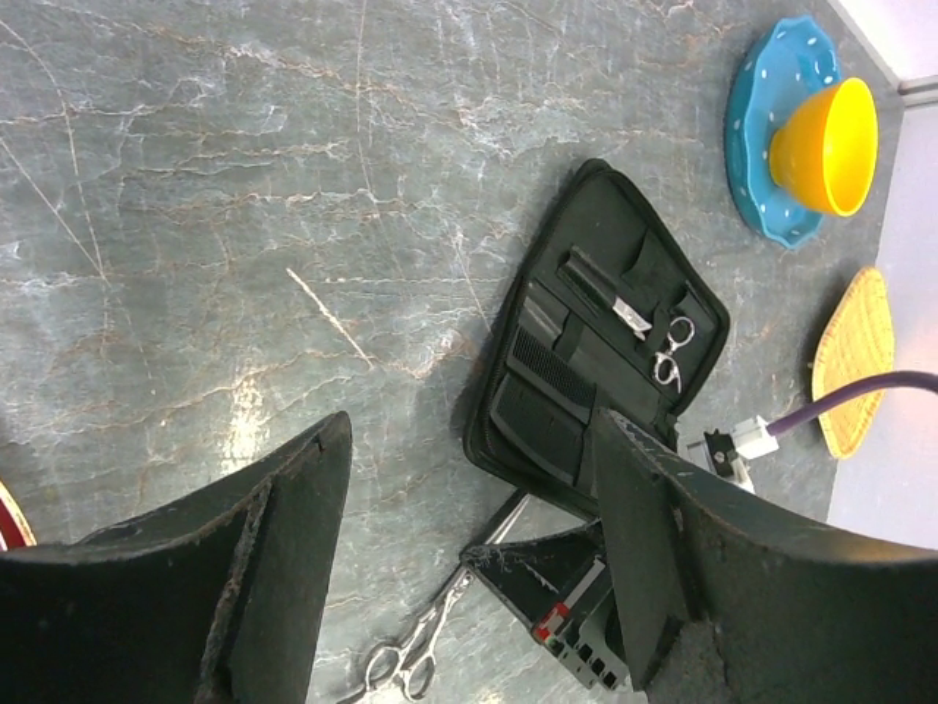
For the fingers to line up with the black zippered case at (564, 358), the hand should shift 60mm to the right.
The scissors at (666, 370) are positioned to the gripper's right.
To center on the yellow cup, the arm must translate right.
